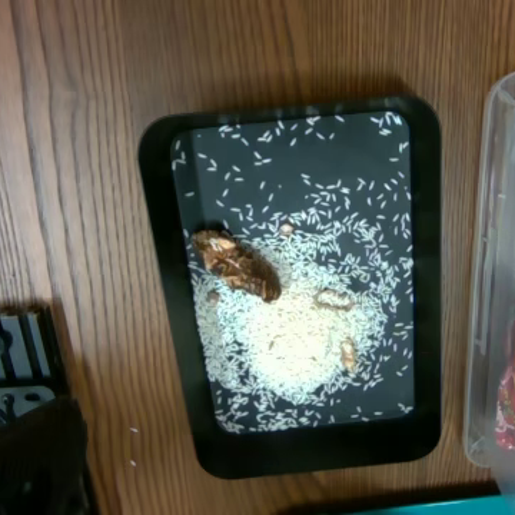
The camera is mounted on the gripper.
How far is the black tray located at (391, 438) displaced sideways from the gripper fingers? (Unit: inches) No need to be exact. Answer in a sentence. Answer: The left/right gap between the gripper fingers and the black tray located at (391, 438) measures 3 in to the right.
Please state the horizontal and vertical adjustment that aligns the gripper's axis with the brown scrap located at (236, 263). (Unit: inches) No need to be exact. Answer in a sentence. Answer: To center the brown scrap located at (236, 263) on the tool axis, the gripper moves 2 in to the left and 3 in down.
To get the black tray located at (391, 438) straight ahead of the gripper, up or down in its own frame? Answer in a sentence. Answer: In the gripper's own frame, the vertical direction toward the black tray located at (391, 438) is down.
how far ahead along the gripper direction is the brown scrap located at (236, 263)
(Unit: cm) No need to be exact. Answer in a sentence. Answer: Only counting the approach direction, the brown scrap located at (236, 263) is forward of the fingertip plane by 22 cm.
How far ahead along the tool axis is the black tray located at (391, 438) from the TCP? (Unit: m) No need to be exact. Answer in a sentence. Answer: Projected onto the approach axis, the distance from the fingertips to the black tray located at (391, 438) comes to 0.22 m.
